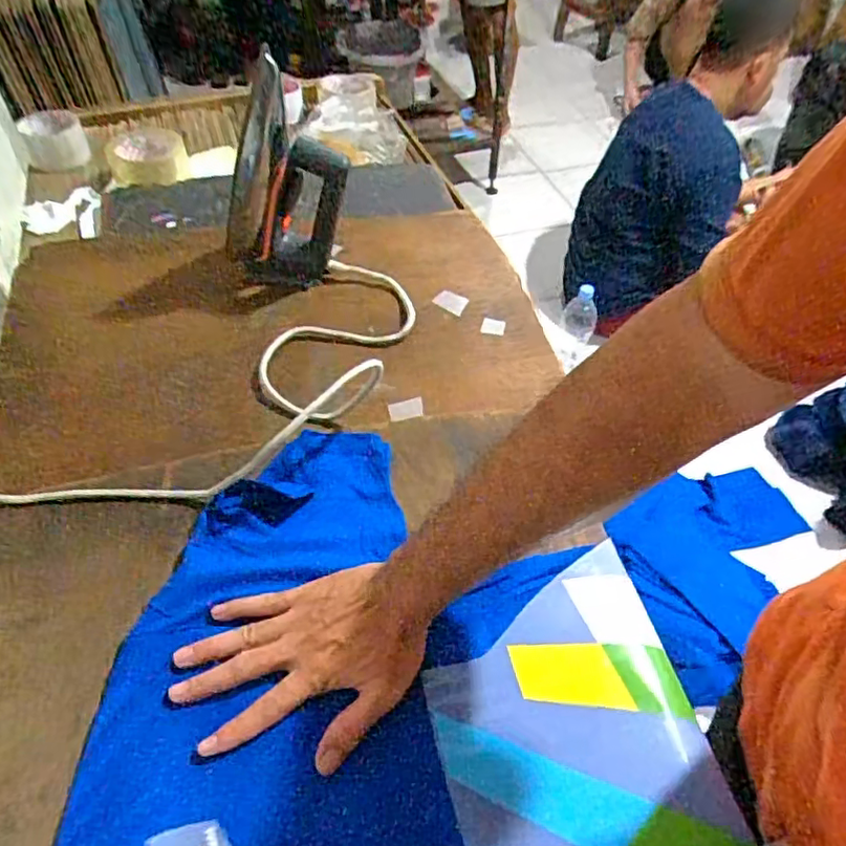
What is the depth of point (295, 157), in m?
0.63
